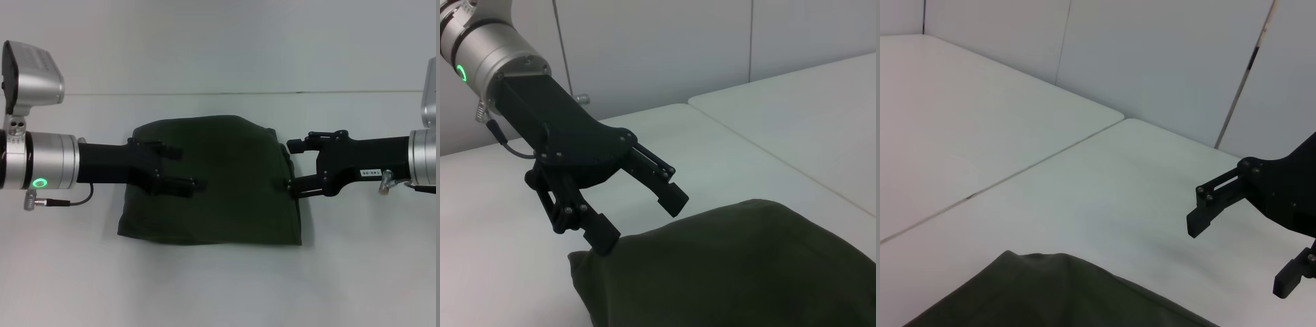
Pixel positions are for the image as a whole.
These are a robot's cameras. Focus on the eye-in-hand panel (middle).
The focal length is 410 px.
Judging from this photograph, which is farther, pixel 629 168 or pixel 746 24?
pixel 746 24

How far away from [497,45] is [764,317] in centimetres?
30.0

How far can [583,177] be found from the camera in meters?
0.304

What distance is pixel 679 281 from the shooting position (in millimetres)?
374

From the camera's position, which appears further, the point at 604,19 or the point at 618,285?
the point at 604,19

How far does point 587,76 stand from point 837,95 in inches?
18.77

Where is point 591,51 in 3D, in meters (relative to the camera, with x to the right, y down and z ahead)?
(-0.135, -0.216, 0.787)

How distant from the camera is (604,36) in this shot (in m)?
0.781

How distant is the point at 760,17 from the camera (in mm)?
861

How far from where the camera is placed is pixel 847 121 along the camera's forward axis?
67.9cm

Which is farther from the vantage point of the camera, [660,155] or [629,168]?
[660,155]

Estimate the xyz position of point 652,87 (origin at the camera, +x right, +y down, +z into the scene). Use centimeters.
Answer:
(-1.9, -16.1, 85.8)

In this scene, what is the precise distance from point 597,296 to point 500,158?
37.9 cm

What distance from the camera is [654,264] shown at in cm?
39.4

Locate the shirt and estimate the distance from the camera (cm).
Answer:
(746,272), 37.8 cm

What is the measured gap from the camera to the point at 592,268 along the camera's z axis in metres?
0.390

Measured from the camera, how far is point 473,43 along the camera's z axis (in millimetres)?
321

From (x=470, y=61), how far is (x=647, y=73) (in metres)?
0.545
